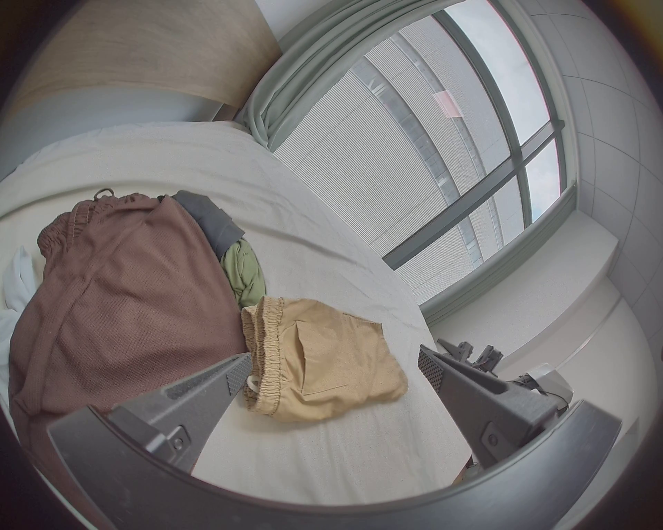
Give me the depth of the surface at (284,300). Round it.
0.25 meters
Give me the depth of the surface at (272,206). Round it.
0.54 meters
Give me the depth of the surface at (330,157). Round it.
1.07 meters
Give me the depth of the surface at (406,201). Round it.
1.32 meters
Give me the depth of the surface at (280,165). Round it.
0.92 meters
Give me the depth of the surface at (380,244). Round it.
1.57 meters
